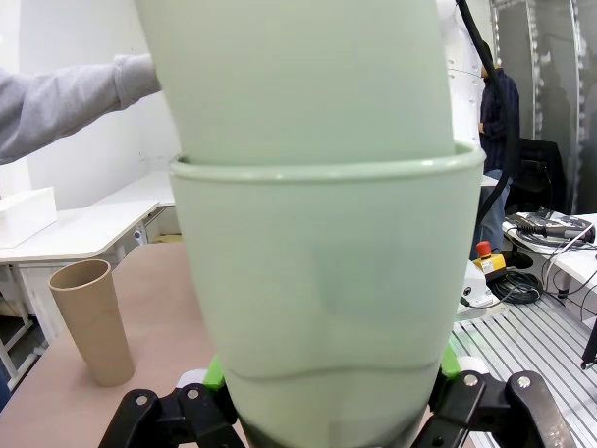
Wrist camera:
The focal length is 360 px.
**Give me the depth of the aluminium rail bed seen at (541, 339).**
~623 mm

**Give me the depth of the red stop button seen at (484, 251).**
~873 mm

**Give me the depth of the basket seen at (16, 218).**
~1013 mm

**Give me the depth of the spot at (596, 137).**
~2088 mm

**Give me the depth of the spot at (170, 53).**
~62 mm

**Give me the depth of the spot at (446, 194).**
~65 mm

